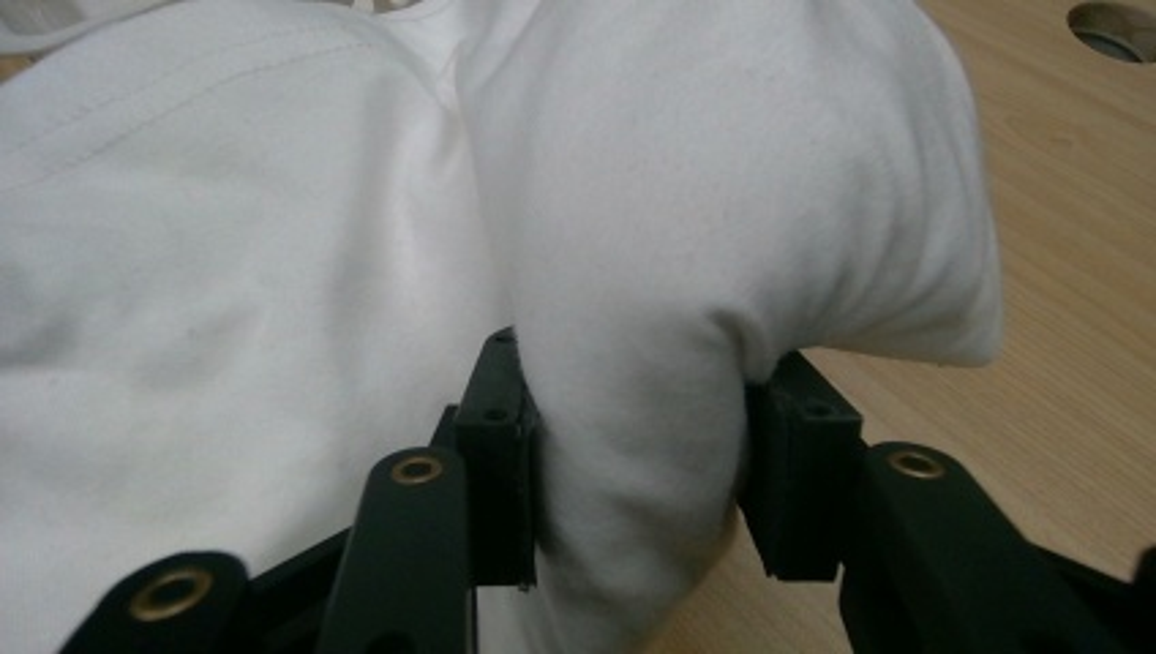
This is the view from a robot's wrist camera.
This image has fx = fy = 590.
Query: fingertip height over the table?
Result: around 7.9 cm
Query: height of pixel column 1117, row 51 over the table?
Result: around 0.0 cm
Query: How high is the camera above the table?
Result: around 18.2 cm
